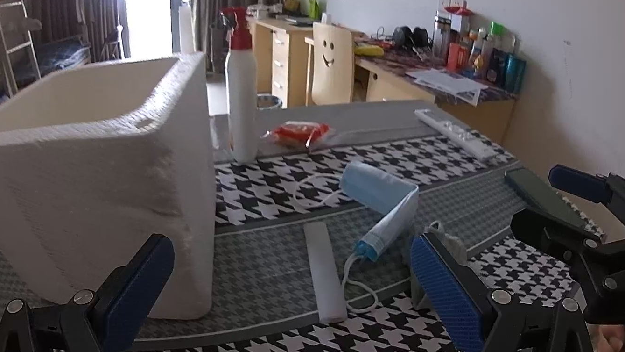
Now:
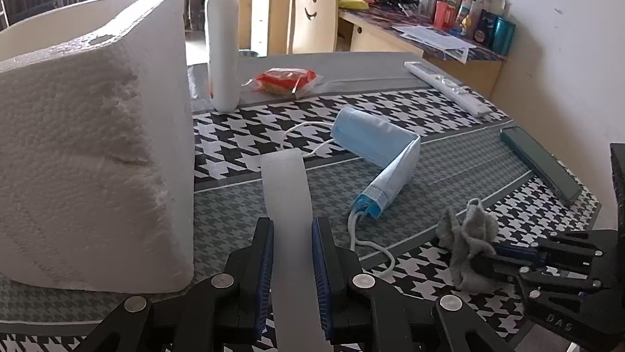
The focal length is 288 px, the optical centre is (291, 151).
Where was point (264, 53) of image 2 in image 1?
[284, 99]
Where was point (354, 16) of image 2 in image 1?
[369, 63]
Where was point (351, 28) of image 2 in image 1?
[367, 75]
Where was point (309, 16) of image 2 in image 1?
[327, 62]
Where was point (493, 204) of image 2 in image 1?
[491, 245]
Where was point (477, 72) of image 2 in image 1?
[489, 112]
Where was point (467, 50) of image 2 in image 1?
[479, 91]
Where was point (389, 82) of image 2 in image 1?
[399, 132]
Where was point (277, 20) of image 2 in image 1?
[297, 66]
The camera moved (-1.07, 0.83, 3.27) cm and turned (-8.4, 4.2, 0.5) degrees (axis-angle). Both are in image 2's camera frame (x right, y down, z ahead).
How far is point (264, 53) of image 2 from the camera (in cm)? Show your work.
Same point in image 1: (284, 99)
Lens distortion: small
Without the rotation = (284, 99) rotated by (8.4, -4.2, -0.5) degrees = (261, 54)
Parallax in x = 261 − 264 = -3 px, too small to triangulate
Depth ≈ 189.9 cm
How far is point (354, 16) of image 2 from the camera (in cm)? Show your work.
Same point in image 1: (369, 63)
Lens distortion: too large to triangulate
Depth ≈ 90.7 cm
